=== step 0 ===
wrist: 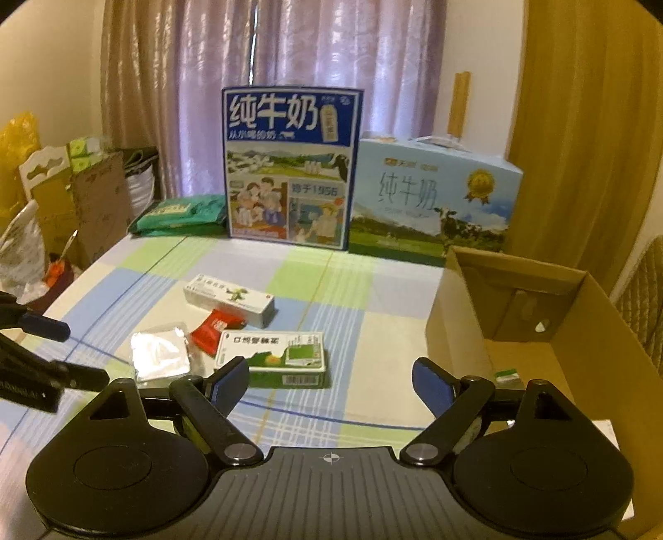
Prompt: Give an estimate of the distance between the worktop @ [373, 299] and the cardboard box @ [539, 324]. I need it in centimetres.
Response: 24.0

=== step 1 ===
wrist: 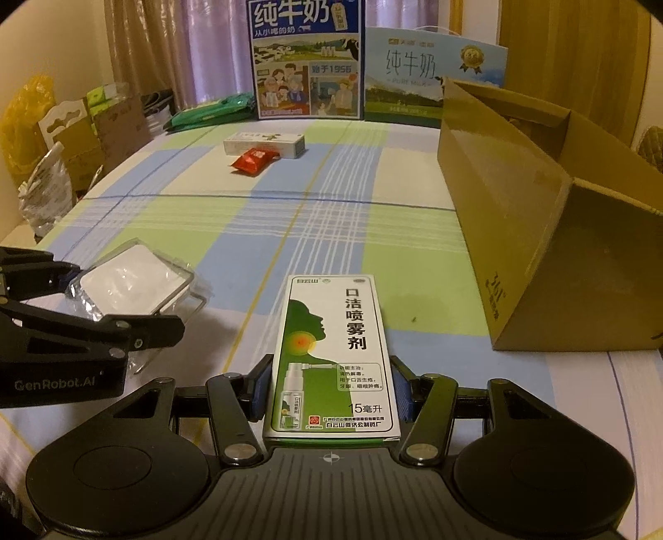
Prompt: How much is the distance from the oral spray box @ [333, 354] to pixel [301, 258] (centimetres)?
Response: 15.0

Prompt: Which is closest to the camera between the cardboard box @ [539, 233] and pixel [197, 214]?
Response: cardboard box @ [539, 233]

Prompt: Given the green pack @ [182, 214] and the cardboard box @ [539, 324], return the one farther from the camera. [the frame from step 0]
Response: green pack

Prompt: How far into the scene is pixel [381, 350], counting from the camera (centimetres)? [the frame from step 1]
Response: 12.3

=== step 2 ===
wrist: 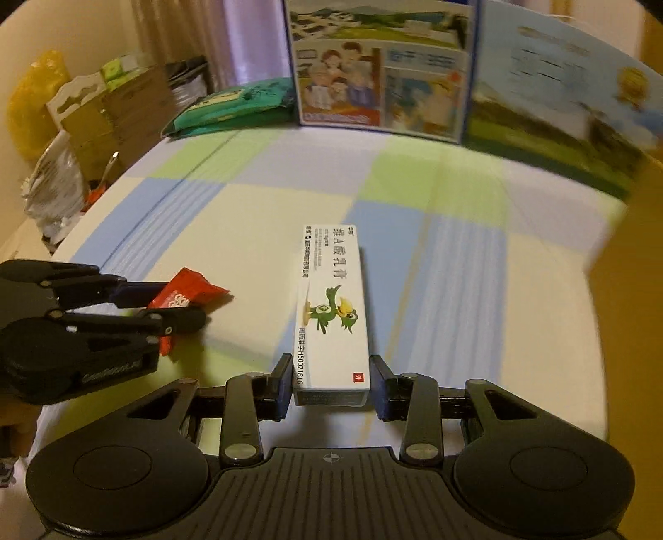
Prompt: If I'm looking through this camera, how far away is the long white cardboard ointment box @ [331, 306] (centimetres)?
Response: 14.5

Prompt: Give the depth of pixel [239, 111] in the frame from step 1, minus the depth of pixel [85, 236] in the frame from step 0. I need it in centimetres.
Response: -29.3

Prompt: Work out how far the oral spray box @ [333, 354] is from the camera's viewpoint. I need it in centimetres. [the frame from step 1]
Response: 12.3

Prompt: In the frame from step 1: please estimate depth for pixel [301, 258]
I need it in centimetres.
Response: 26.2

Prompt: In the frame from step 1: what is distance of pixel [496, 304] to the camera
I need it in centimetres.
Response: 18.5

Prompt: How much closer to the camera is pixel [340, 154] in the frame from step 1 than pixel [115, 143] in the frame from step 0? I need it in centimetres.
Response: 88.3

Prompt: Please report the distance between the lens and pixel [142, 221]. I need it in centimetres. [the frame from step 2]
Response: 28.5

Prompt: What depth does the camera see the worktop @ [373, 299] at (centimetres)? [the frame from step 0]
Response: 43.1

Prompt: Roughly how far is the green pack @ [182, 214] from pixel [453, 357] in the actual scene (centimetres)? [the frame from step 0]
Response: 50.6

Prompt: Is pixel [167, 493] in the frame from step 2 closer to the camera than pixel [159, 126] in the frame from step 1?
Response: Yes.

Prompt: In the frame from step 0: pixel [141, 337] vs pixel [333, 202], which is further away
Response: pixel [333, 202]

